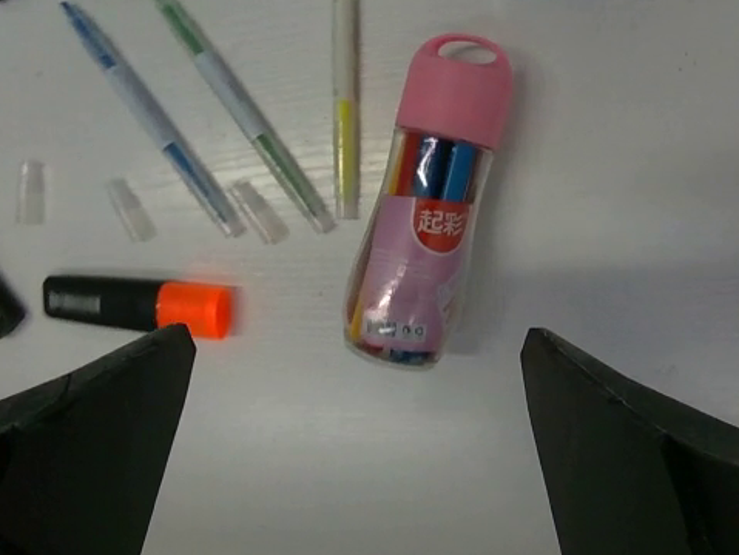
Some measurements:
As far as I can tell, the point at x=236, y=418 is 31.3 cm from the camera.
The camera is separated from the point at x=19, y=503 by 8.1 cm.
The distance between the lens and the point at x=286, y=164 is 28.4 cm.
As the crow flies, the point at x=286, y=164 to the point at x=671, y=346 is 18.9 cm.
The photo places the point at x=637, y=432 at a depth of 8.4 cm.
